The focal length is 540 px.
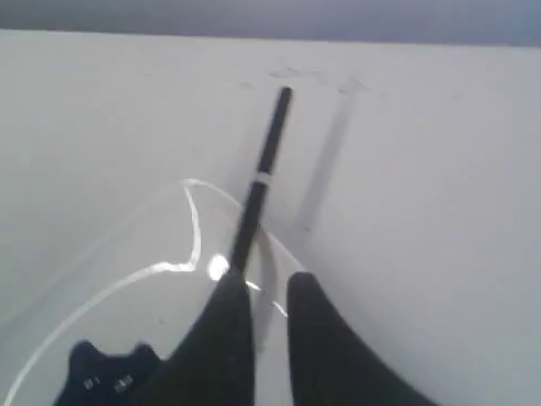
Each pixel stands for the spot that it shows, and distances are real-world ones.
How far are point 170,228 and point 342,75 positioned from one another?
0.470 feet

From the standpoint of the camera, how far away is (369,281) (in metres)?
0.272

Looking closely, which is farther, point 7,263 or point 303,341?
point 7,263

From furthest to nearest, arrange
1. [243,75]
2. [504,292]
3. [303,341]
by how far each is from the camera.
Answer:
[243,75], [504,292], [303,341]

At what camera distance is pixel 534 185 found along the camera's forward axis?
26.4cm

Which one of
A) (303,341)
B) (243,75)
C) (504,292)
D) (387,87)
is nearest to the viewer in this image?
(303,341)

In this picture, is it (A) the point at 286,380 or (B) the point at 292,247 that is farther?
(B) the point at 292,247

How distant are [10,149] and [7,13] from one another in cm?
32.2

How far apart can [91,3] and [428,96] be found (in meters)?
0.409

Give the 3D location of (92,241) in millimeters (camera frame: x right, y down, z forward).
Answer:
(-115, 25, 350)

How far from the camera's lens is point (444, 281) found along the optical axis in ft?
0.856

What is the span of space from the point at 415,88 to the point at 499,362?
0.153 metres

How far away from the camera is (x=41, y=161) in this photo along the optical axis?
40.9cm

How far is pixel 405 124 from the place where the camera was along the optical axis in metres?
0.305

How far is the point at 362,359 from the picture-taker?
0.085m

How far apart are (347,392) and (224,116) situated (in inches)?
11.73

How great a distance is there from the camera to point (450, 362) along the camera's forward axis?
246 mm

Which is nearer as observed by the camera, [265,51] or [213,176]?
[213,176]

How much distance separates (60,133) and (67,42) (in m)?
0.105

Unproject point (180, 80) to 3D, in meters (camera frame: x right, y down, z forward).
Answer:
(-0.066, -0.090, 0.391)

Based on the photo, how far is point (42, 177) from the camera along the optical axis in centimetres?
40.0

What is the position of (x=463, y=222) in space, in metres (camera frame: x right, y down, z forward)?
(0.094, 0.009, 0.269)

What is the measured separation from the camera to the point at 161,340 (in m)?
0.298
